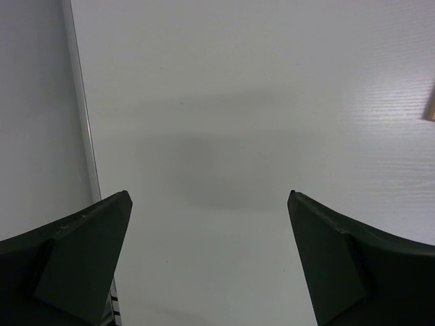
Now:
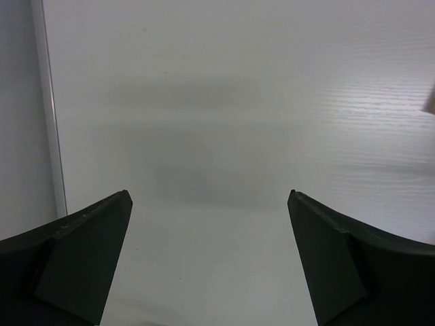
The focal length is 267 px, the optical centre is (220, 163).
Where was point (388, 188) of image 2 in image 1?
[394, 194]
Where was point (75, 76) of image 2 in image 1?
[106, 102]
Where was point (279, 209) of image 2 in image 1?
hidden
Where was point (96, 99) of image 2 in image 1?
[124, 121]
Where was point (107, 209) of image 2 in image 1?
on the gripper
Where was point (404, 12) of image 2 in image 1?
[397, 27]
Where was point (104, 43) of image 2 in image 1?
[129, 72]
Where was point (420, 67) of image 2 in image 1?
[417, 77]
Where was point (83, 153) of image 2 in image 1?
[114, 168]
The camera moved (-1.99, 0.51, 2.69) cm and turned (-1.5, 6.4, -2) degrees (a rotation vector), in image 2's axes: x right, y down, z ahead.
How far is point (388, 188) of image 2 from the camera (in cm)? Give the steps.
In image 1: (394, 194)
Lens distortion: small
With the camera's turn undone = (394, 194) rotated by (1.5, -6.4, 2) degrees = (353, 190)
Shift in x = 353 − 388 = -35 px
Pixels from centre = 353 − 220 = 133 px
Depth = (focal length × move right − pixels from centre × move ahead) ÷ shift = (267 × (-1.99) − 133 × 2.69) ÷ (-35) = (-531.33 − 357.77) ÷ (-35) = -889.1 ÷ (-35) = 25.4 cm
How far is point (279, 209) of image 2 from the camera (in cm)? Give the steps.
In image 1: hidden, so can't triangulate
Depth ≈ 29.1 cm
